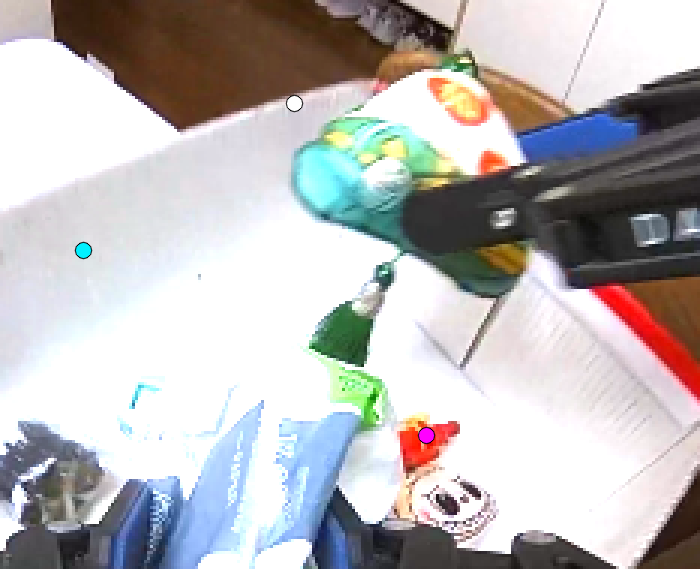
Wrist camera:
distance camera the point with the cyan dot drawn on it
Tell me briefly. The depth is 234 millimeters.
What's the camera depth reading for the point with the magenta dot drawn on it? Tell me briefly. About 267 millimeters.
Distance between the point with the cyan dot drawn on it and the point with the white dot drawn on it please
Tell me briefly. It comes to 107 millimeters.
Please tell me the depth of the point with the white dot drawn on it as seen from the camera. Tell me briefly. 266 millimeters, roughly.
